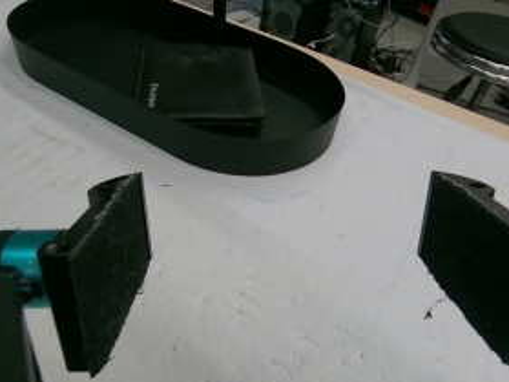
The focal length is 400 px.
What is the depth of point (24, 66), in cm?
31.2
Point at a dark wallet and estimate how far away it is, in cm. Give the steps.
Location: (197, 81)
Opposite edges: (138, 82), (258, 86)
Size in the image = sqrt((258 - 138)^2 + (86 - 82)^2) = 120 px
Actual size: about 9.3 cm
Distance from the camera = focal length * actual size / size in the image = 400 * 9.3 / 120 = 31.0 cm
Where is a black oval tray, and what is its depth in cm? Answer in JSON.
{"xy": [81, 41], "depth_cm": 36.9}
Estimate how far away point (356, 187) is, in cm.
27.0
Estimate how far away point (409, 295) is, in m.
0.212
